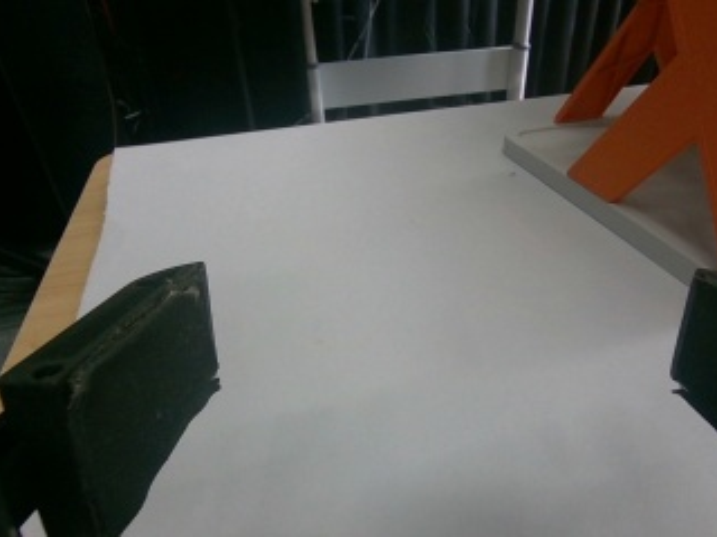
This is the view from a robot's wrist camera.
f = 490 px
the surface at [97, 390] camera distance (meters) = 0.07
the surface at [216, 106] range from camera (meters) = 1.77
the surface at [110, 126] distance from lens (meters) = 1.35
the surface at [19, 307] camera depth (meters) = 1.35
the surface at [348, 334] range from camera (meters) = 0.19
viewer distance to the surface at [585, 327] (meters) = 0.18
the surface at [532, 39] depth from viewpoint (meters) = 2.24
